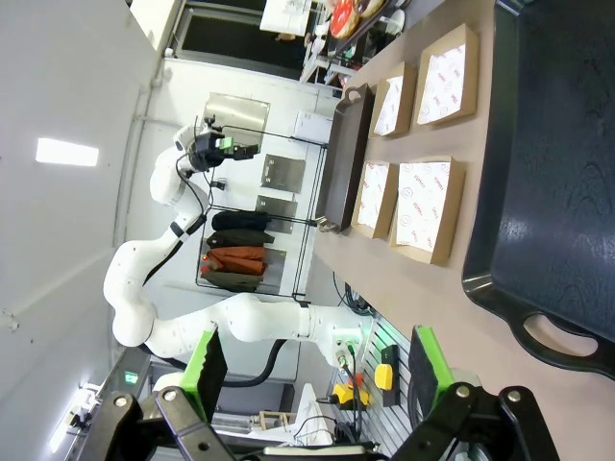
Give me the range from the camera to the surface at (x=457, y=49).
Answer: 0.43 m.
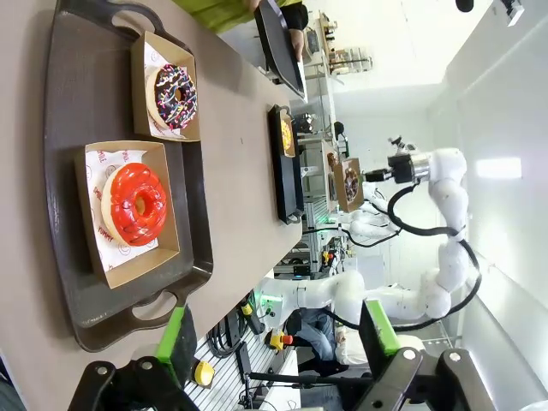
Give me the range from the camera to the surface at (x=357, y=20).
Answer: 4.12 m.
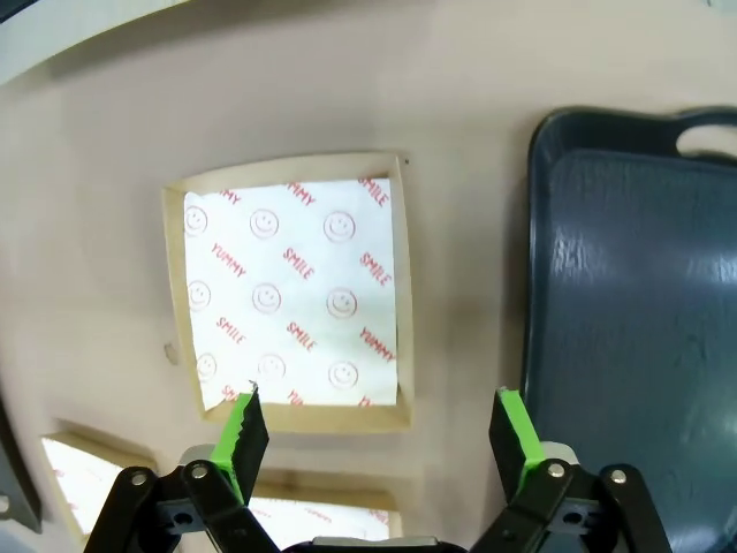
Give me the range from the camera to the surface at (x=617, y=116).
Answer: 0.18 m.
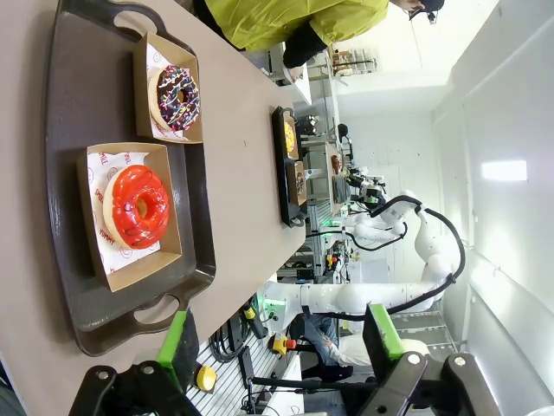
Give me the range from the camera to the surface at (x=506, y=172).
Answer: 2.60 m.
